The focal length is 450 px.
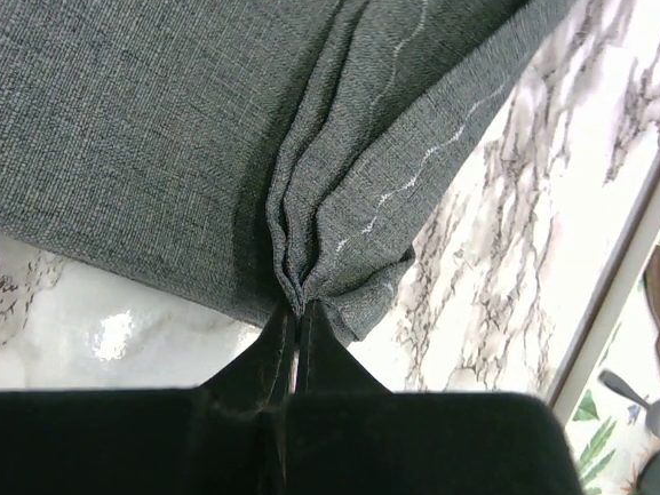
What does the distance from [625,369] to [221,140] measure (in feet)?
1.174

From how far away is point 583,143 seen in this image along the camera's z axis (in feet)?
0.839

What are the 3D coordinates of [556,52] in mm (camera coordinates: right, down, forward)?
(113, -97, 225)

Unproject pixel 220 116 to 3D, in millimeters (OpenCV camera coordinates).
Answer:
(-36, -43, 147)

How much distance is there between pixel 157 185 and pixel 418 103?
9.9cm

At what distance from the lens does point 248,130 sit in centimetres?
15.4

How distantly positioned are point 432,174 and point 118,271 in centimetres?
12.4

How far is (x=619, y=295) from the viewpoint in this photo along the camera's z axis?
29.8 centimetres

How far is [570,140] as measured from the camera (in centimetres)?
24.9

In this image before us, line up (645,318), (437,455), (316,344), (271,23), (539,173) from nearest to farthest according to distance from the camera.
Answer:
(437,455)
(316,344)
(271,23)
(539,173)
(645,318)

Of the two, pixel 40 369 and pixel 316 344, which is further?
pixel 40 369

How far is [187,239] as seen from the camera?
0.153m

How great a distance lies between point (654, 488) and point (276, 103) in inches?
20.50

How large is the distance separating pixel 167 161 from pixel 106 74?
0.098ft

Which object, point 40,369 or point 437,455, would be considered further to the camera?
point 40,369

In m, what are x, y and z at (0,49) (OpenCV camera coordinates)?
(-0.087, -0.052, 0.116)

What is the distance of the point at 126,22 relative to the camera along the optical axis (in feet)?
0.418

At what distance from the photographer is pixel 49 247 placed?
0.439ft

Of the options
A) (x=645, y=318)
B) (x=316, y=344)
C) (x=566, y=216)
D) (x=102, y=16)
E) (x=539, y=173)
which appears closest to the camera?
(x=316, y=344)

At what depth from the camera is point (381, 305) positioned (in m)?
0.185

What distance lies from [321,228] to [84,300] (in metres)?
0.086

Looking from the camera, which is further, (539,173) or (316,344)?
(539,173)

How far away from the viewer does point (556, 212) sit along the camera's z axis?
0.860ft
